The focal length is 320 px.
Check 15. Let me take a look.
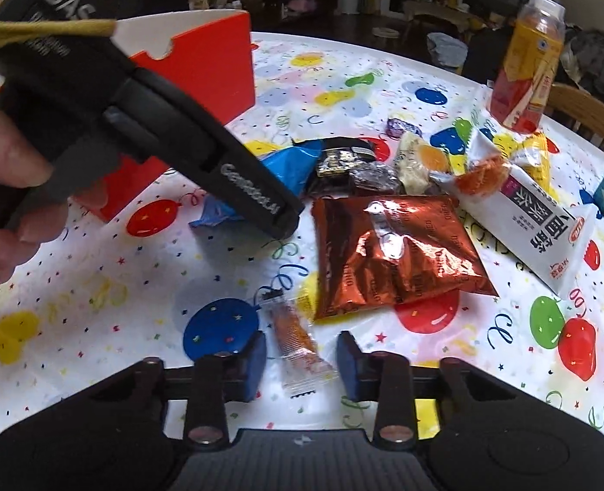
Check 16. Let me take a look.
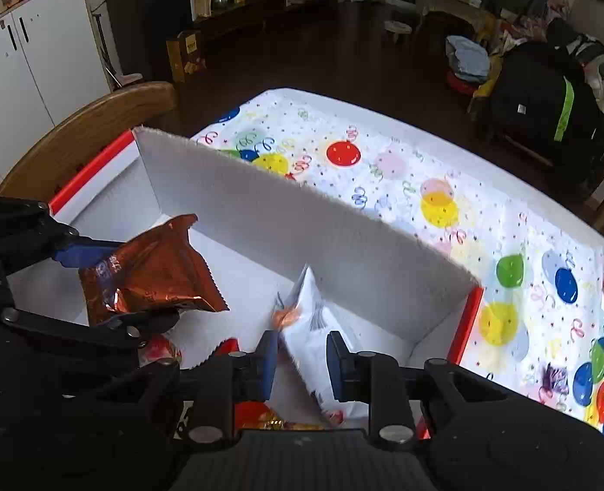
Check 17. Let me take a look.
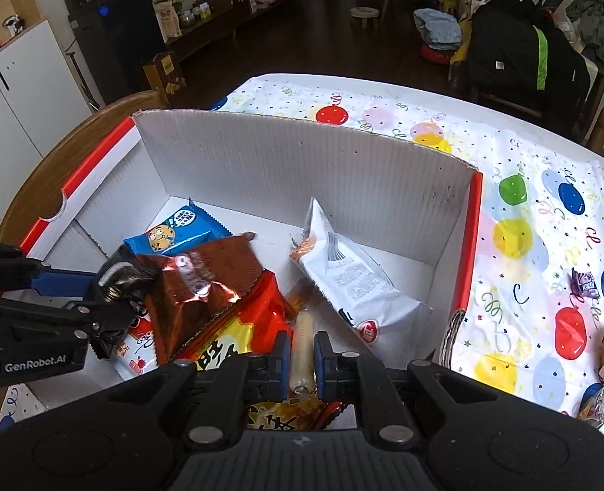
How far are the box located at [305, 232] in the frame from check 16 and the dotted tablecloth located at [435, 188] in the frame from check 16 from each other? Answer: 21 centimeters.
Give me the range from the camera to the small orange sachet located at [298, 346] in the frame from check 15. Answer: 17 centimeters.
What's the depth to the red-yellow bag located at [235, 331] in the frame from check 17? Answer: 17 centimeters.
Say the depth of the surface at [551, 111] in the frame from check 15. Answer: 55 centimeters.
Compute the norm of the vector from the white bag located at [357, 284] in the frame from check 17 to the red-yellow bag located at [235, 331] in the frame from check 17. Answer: 8 centimeters.
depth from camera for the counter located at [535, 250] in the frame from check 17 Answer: 25 centimeters.
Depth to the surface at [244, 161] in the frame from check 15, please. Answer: 10 centimeters.
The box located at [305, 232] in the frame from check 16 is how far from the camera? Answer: 22 centimeters.
